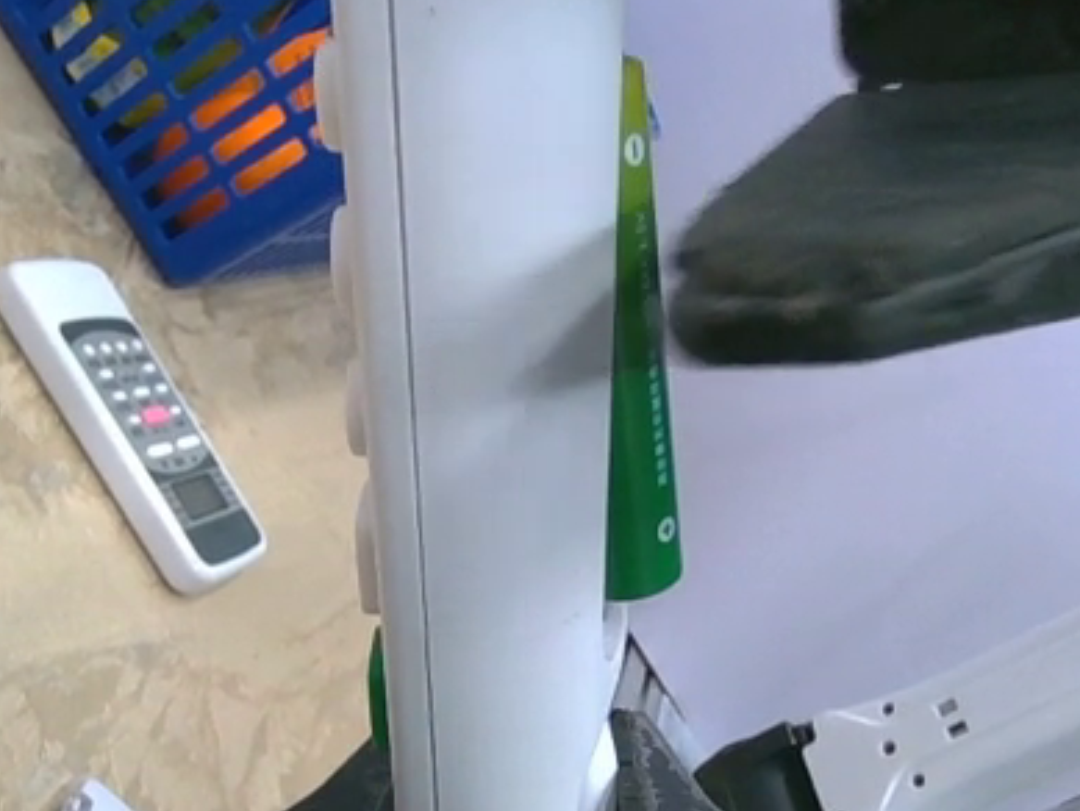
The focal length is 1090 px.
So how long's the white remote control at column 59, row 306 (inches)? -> Approx. 5.2 inches.
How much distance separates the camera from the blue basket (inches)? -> Approx. 17.4 inches.
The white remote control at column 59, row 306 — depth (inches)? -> Approx. 15.2 inches.
